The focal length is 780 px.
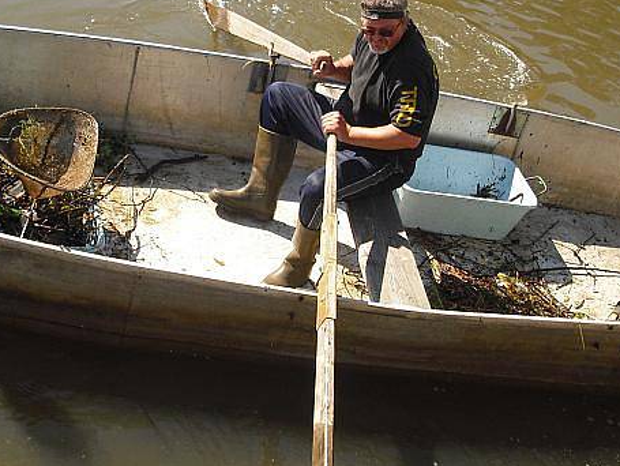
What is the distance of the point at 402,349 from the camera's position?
13.4 ft

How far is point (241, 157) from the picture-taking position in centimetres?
536

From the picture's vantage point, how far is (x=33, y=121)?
4.49m

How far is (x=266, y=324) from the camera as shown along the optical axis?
397 centimetres

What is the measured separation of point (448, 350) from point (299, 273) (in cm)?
90

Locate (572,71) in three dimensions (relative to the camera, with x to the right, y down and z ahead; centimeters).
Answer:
(263, -162, 774)

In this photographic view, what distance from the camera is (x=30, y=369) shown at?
4004 millimetres

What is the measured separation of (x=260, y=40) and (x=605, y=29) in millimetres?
4776

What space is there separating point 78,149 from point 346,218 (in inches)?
67.6

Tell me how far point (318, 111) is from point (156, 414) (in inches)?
72.3

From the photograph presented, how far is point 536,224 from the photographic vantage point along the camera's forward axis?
209 inches

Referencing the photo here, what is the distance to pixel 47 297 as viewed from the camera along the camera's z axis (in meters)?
3.96

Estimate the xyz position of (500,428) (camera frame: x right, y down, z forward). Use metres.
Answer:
(1.02, 1.04, 4.21)

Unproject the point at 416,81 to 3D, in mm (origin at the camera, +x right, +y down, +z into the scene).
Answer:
(522, -747, 3803)

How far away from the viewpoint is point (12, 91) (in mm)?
5048

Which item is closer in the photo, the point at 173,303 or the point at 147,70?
the point at 173,303

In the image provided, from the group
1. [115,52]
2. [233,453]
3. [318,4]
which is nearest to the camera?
[233,453]

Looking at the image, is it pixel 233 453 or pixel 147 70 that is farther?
pixel 147 70

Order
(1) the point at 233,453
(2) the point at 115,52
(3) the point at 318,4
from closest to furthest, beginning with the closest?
(1) the point at 233,453, (2) the point at 115,52, (3) the point at 318,4

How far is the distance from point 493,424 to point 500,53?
15.3ft

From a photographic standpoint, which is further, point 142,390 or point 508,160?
point 508,160

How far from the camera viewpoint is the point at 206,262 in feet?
15.1

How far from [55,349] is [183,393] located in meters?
0.72
